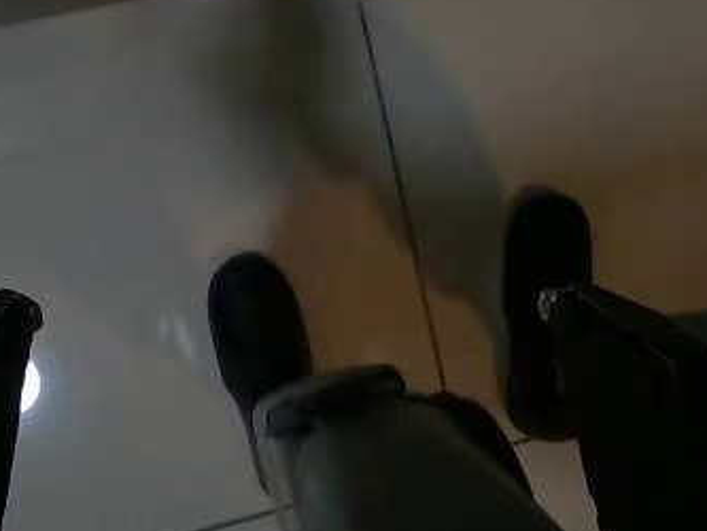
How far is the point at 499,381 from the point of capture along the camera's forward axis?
28.01 inches

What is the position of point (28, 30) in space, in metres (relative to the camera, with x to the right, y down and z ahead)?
(-0.238, -0.173, 0.593)

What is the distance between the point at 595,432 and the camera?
0.105 m

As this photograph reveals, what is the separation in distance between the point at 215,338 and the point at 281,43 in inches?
9.09

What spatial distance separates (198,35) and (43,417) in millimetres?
312

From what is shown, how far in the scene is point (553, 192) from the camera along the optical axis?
709 millimetres

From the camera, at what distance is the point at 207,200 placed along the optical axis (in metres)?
0.640

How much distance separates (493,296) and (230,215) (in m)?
0.221

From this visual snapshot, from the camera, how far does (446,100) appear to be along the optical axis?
0.679 meters

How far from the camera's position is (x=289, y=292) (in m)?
0.658

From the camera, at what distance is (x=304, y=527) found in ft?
0.944

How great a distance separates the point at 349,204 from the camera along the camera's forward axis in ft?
2.199

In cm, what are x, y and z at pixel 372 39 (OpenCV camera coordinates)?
(1.4, -17.6, 66.0)

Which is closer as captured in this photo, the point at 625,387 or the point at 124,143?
the point at 625,387

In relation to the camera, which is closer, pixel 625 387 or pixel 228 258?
pixel 625 387

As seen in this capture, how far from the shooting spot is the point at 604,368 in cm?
10.3

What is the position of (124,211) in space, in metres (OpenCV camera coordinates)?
(-0.173, -0.041, 0.627)

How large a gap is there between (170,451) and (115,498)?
5.5 cm

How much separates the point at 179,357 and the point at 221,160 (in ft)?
0.506

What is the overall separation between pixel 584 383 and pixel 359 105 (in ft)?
1.880
